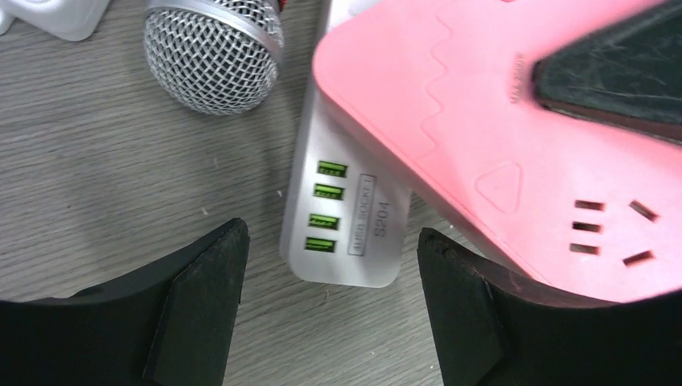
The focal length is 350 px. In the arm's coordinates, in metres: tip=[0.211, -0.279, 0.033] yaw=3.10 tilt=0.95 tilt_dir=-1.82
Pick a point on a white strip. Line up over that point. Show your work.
White strip: at (341, 269)
Spot straight below the gripper: (333, 236)
Error right in the picture ~ 0.001 m
Error up in the picture ~ -0.013 m
Picture right, in the arm's axes = (cos(yaw), sin(yaw)) = (cos(3.10), sin(3.10)) = (-0.999, 0.042)
Picture up, in the arm's axes = (-sin(yaw), cos(yaw)) = (-0.042, -0.999)
Move = error right * picture right + error up * picture up = 0.001 * (-0.999, 0.042) + (-0.013) * (-0.042, -0.999) = (0.000, 0.013) m
New position = tip + move = (0.211, -0.279) + (0.000, 0.013) = (0.211, -0.266) m
Distance to move = sqrt(0.000**2 + 0.013**2) = 0.013 m
Lined up to begin with (within 0.02 m)? 0.013 < 0.02, so yes
